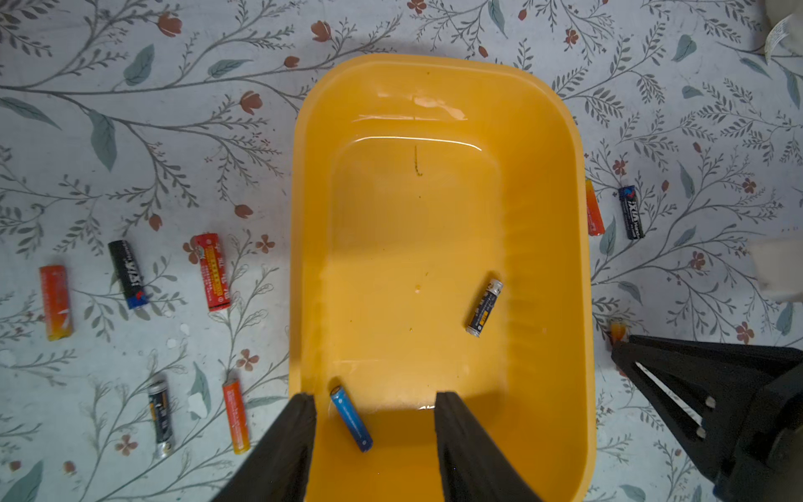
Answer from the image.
Tell me whether the blue battery at (351, 419) sits left of the fingers. Answer in JSON. -> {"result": true}
How far do I need to slide sideways to line up with the black battery at (484, 308)? Report lengths in centimetres. Roughly is fine. Answer in JSON. Count right as positive. -> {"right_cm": 7}
How far in front of the end effector tip, along its axis, is the blue battery at (351, 419)? Report lengths in centimetres. Roughly is fine. Answer in JSON. -> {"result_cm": 6}
Depth of the black battery at (484, 308) from the viewer? Report lengths in centimetres. Roughly is fine. Answer in JSON. -> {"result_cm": 20}
how far is the blue battery at (351, 419) off the gripper line vertically in the hand cam
Report lengths in centimetres. Roughly is fine. Answer in JSON. Positive means down. -> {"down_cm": 9}
